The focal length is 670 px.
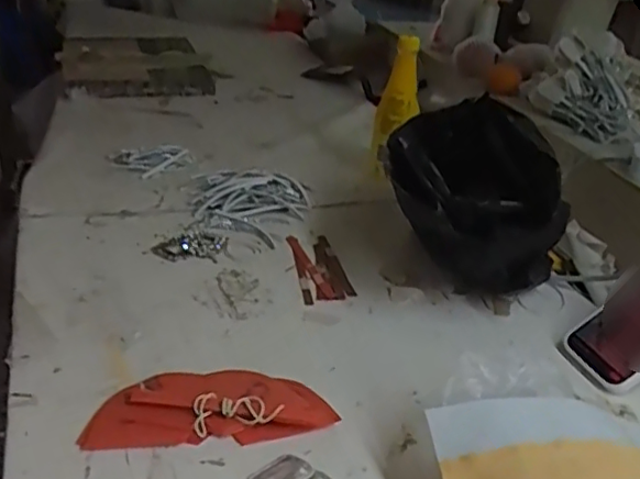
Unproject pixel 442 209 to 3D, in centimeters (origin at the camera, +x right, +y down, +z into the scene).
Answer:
(12.8, -3.2, 69.9)

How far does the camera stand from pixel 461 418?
0.50 meters

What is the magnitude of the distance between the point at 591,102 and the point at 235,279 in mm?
671

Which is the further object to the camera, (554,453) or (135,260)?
(135,260)

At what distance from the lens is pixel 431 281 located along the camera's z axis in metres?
0.78

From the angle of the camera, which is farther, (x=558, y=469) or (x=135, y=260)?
(x=135, y=260)

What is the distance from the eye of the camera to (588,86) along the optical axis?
110.9 cm

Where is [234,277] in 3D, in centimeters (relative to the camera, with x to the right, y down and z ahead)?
(-9.8, 4.4, 76.7)

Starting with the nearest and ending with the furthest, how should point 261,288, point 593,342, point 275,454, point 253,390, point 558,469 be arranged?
point 558,469, point 275,454, point 253,390, point 593,342, point 261,288

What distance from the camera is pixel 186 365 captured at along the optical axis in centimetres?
61.2

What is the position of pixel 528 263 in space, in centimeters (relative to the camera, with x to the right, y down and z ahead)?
(21.8, 2.5, 70.0)

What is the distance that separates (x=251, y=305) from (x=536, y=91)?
0.70 metres

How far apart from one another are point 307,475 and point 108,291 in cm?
31.1

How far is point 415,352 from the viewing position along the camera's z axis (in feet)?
2.11

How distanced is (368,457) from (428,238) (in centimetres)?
26.0

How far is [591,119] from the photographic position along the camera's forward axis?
1054mm

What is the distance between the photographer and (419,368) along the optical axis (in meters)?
0.62

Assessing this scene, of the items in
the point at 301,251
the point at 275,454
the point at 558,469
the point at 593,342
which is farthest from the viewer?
the point at 301,251

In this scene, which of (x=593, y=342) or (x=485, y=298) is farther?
(x=485, y=298)

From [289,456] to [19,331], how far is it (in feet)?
0.99

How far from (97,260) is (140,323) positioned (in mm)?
136

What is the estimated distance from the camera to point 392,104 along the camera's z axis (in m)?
0.98

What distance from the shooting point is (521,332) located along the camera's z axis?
27.91 inches
